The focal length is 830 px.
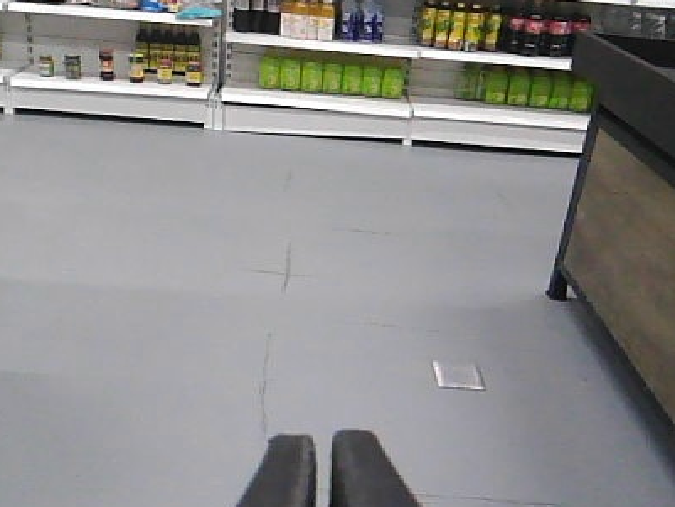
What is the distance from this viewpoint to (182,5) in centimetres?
401.3

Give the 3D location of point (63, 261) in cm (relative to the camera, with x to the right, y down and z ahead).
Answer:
(-80.8, 2.5, 244.1)

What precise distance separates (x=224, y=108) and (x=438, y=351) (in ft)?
7.050

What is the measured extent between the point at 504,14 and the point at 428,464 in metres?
2.852

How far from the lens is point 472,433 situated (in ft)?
5.958

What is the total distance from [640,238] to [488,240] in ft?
3.313

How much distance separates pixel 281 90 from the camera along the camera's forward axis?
4056 millimetres

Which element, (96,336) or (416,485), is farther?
(96,336)

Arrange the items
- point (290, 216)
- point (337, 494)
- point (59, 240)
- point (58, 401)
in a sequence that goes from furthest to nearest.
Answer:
point (290, 216) > point (59, 240) > point (58, 401) > point (337, 494)

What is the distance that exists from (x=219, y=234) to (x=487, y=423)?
1.225 meters

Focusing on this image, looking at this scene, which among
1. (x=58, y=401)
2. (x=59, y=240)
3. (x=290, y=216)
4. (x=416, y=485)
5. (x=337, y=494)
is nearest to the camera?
(x=337, y=494)

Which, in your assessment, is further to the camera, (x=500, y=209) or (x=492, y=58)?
(x=492, y=58)

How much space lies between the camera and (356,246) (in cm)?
275.7

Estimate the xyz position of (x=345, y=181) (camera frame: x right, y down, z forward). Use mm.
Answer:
(32, -294, 3406)

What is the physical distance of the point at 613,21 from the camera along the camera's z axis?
407.0 cm

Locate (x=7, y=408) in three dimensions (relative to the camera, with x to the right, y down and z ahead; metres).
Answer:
(-0.699, 0.329, 1.747)

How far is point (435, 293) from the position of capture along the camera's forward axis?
97.18 inches

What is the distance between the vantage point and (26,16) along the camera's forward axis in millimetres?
4067

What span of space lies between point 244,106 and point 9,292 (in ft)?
6.282

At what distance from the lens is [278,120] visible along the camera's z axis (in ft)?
12.919

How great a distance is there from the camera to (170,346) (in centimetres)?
204.8

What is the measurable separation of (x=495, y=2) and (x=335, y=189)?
1447 mm

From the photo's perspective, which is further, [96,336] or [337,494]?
[96,336]
